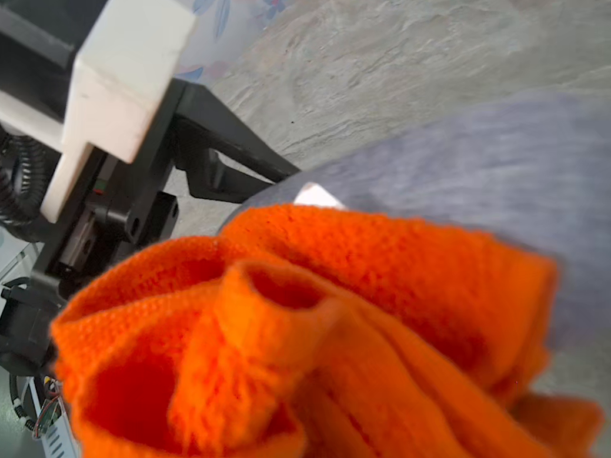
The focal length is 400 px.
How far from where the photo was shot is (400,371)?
0.080 meters

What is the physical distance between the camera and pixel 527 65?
517 millimetres

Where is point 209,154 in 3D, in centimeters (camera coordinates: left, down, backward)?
(4.9, -3.5, -19.6)

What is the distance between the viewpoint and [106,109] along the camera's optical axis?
0.082 metres

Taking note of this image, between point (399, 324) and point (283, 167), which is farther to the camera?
point (283, 167)

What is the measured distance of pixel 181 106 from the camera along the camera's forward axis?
0.537 ft

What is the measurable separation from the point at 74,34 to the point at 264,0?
0.824 meters

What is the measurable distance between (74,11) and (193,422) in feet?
0.261

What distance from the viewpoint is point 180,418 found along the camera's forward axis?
6.2 centimetres

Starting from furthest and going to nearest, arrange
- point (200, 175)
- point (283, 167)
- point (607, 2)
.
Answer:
1. point (607, 2)
2. point (200, 175)
3. point (283, 167)

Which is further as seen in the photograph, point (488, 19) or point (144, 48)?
point (488, 19)

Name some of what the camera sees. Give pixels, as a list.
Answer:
- case (508,181)
- cloth (326,365)

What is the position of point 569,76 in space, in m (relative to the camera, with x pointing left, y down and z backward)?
(-0.256, -0.144, -0.493)

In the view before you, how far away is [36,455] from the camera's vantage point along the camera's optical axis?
42.4 cm

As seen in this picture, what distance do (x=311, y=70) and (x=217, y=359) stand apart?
62.2cm

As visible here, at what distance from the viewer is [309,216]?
0.094 m

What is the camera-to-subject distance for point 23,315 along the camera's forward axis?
1.246ft

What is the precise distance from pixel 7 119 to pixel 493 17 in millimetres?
605
